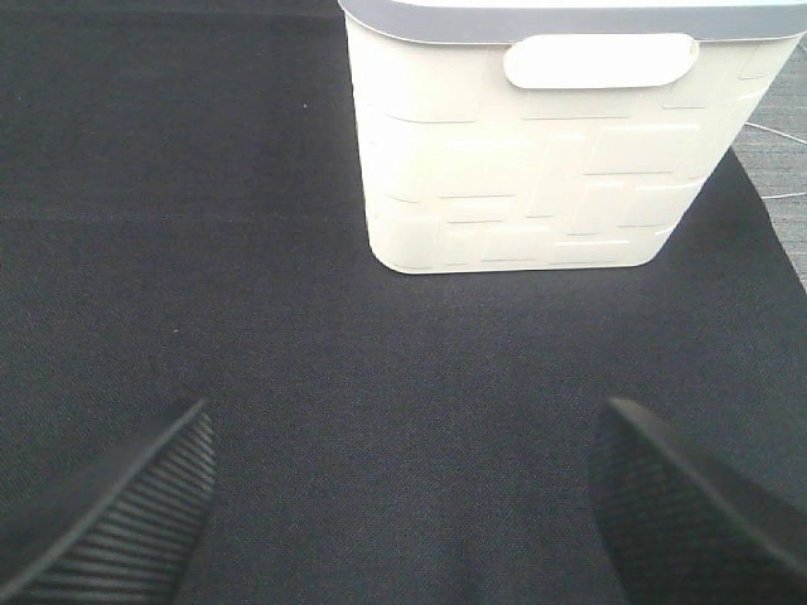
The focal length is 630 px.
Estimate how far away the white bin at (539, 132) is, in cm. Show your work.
True size ~ 19.3 cm
Opposite edges: (358, 136), (734, 136)
Size in the image = 734 - 358 = 376 px
Depth = focal length * true size / size in the image = 630 * 19.3 / 376 = 32.3 cm
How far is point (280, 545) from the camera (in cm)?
30.6
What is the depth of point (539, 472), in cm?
33.5
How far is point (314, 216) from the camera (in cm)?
44.1
